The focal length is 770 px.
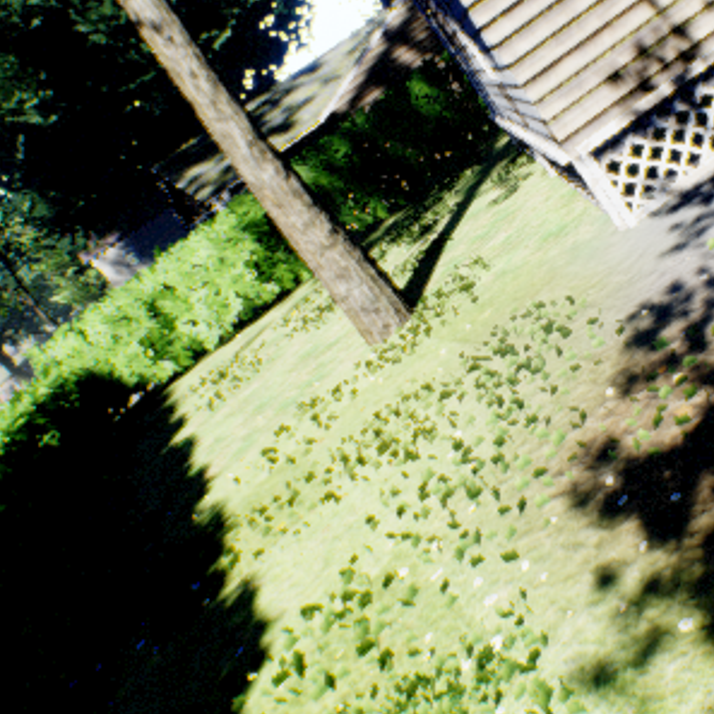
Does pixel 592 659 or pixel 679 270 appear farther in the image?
pixel 679 270

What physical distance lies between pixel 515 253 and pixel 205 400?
8932mm

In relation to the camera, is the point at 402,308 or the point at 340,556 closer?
the point at 340,556

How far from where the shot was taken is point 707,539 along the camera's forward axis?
11.9 feet

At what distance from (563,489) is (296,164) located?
18413 millimetres

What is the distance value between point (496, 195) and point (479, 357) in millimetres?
7607

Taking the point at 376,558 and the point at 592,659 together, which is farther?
the point at 376,558

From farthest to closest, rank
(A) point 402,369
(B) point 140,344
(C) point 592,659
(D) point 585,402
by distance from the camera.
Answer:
(B) point 140,344 > (A) point 402,369 > (D) point 585,402 > (C) point 592,659

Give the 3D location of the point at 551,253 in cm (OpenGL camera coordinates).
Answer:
(236, 126, -904)

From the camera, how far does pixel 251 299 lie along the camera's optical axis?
2344 cm

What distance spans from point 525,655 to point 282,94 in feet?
91.2

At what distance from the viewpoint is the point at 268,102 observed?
29.2 meters

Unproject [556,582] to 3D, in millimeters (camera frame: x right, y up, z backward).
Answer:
(1093, -1202, -4249)

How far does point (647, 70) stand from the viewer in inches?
285

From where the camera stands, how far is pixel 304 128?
25.2 metres

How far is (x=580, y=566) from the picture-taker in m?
4.20

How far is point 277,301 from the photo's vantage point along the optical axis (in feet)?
76.6

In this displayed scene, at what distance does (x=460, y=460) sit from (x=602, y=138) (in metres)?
3.69

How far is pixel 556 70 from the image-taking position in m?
7.33

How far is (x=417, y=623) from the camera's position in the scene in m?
4.94

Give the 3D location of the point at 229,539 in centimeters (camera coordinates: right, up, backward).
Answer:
(-122, -180, -869)

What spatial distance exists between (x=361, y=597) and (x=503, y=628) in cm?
142

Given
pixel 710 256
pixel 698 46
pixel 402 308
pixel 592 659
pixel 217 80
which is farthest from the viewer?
pixel 402 308
